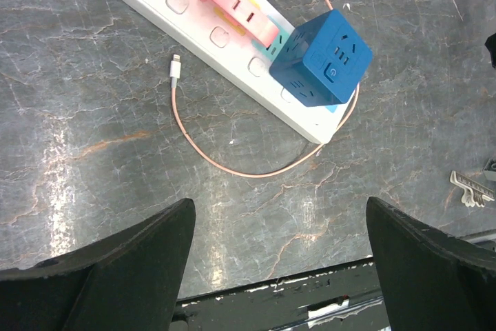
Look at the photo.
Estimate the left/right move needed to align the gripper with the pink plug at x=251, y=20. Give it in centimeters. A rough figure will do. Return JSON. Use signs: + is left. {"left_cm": 2}
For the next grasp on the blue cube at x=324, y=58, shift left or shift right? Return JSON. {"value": "right"}
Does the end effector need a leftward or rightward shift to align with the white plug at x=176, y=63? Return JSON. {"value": "left"}
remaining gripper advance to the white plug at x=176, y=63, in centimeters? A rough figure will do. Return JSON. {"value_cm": 16}
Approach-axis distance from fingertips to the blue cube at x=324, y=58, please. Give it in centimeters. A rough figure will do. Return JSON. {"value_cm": 14}
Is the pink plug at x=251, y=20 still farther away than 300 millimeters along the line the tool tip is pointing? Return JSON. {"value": false}
